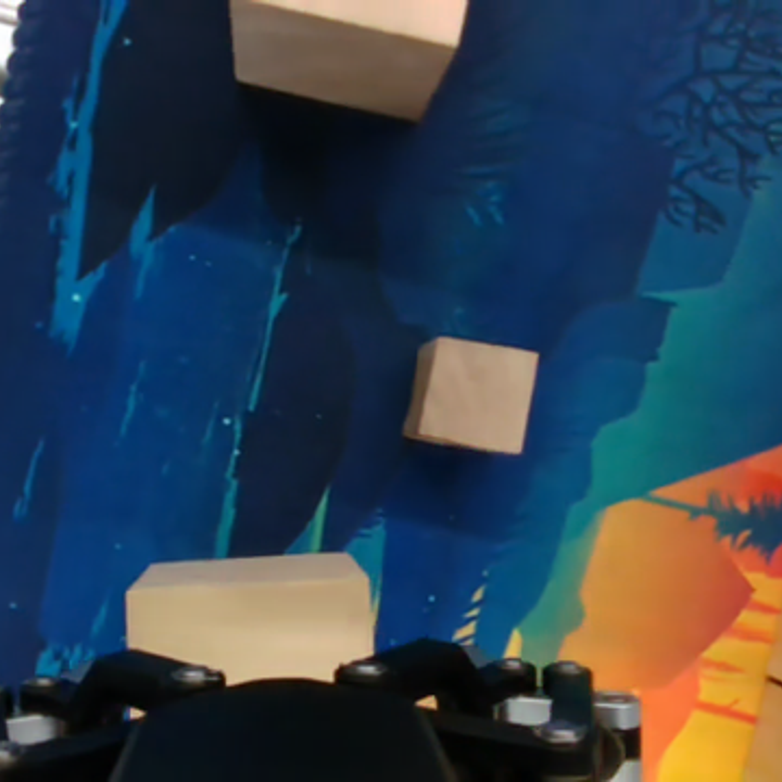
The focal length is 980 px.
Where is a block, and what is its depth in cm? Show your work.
Location: (266, 617)
Edge pixels: (126, 625), (372, 614)
Size in the image = sqrt((372 - 126)^2 + (625 - 614)^2) = 246 px
Physical size ≈ 6.0 cm
Distance = focal length * physical size / size in the image = 980 * 6.0 / 246 = 23.9 cm
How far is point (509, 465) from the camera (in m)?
0.305
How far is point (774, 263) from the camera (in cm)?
30.9
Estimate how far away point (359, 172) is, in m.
0.306
